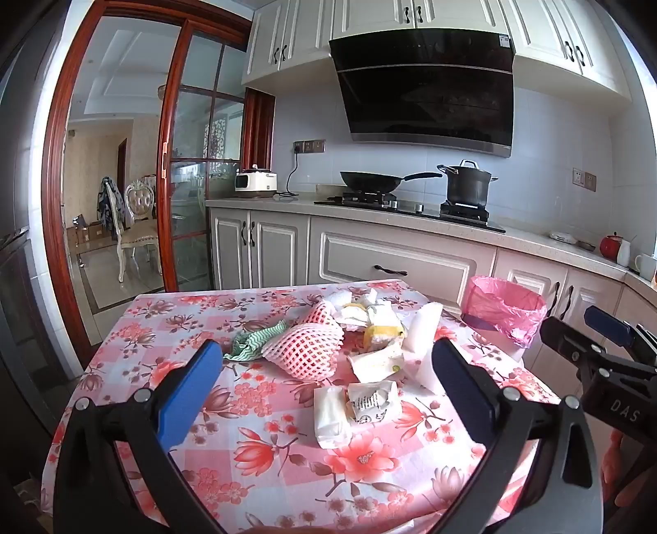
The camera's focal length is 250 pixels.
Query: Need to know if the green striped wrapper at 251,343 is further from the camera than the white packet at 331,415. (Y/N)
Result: Y
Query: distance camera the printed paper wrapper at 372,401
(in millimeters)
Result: 269 mm or so.
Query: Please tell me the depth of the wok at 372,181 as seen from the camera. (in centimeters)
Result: Somewhere near 106.2 cm.
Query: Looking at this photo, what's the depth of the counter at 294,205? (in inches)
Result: 41.0 in.
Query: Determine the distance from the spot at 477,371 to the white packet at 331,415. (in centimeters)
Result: I'd say 24.2 cm.
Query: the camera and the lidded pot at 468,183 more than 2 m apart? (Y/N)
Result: N
